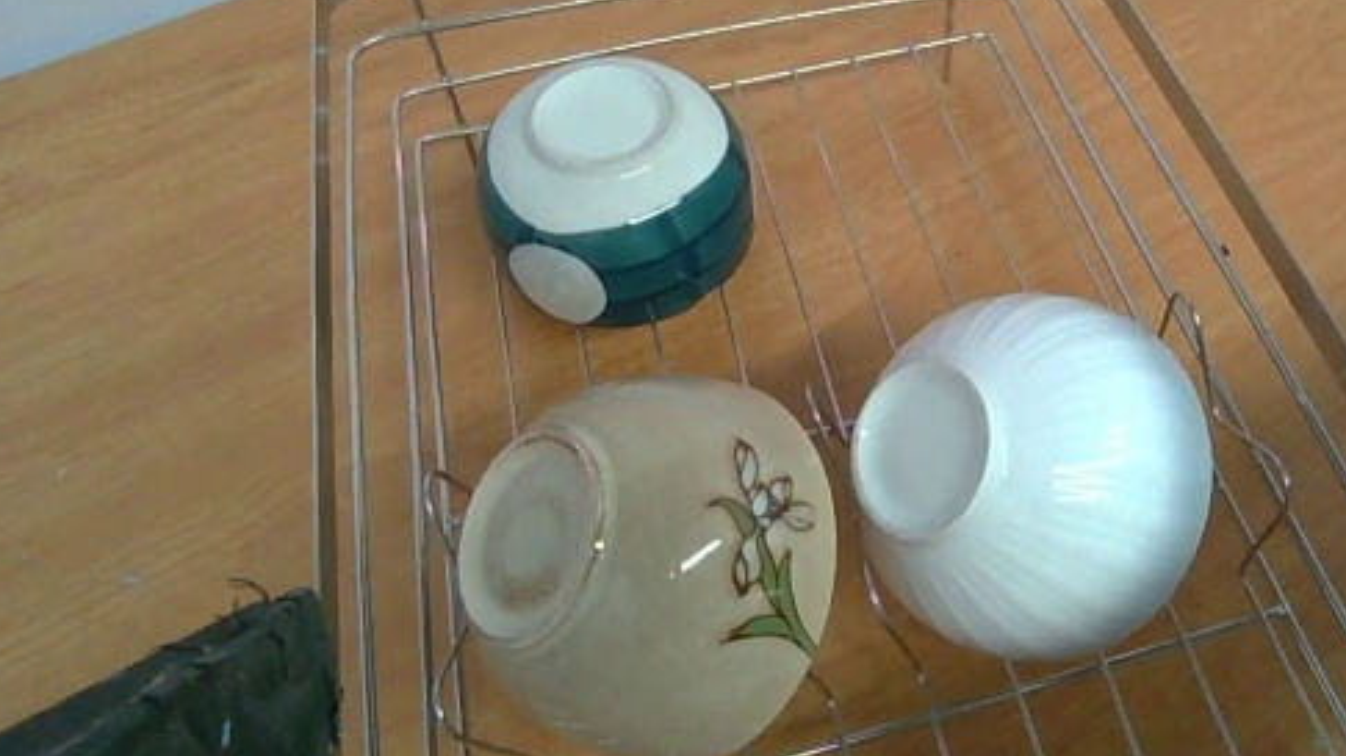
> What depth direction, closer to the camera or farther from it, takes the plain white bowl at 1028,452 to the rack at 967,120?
farther
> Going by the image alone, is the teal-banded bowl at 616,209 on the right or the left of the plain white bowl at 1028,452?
left
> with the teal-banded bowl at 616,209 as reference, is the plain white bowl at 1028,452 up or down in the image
down
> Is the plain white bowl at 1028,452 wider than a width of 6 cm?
yes
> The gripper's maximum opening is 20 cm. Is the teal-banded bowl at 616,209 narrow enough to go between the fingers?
yes
